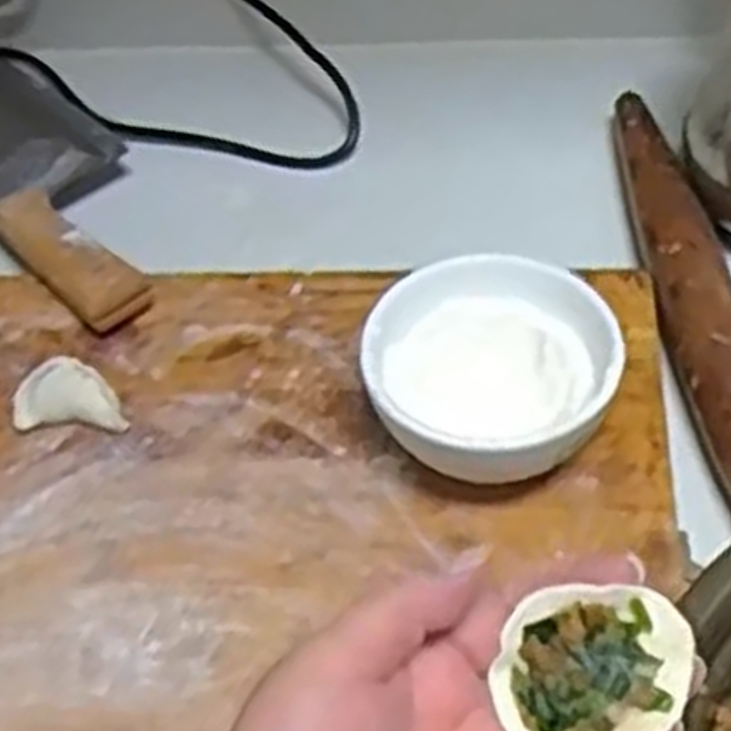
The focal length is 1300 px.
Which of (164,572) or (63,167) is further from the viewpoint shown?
(63,167)

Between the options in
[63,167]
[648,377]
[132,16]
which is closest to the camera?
[648,377]

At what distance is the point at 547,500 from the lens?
1.667 ft

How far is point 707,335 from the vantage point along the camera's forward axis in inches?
21.34

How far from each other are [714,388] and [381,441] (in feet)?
0.448

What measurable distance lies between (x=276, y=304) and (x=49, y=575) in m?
0.160

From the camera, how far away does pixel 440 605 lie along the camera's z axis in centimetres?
34.1

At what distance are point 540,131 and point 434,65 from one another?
6.8 cm

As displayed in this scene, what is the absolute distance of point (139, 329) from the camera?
0.588 meters

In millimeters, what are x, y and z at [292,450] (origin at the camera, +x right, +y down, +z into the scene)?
(-30, 35, 533)

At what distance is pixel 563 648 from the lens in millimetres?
364

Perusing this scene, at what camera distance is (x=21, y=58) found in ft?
2.462

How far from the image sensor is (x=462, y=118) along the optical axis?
0.690 m

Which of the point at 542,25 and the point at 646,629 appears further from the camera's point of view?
the point at 542,25

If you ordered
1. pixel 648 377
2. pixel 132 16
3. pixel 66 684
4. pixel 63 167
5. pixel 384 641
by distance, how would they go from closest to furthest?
pixel 384 641, pixel 66 684, pixel 648 377, pixel 63 167, pixel 132 16

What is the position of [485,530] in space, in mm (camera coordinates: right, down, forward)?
(46, 63, 502)

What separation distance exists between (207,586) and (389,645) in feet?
0.574

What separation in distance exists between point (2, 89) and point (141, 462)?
0.300m

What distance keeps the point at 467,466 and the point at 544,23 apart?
35.2cm

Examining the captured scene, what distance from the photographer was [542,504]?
0.507 m

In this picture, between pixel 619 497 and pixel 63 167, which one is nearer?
pixel 619 497

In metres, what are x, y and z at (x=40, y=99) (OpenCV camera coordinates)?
(-0.182, -0.149, 0.717)

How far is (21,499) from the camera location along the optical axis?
53.6 cm
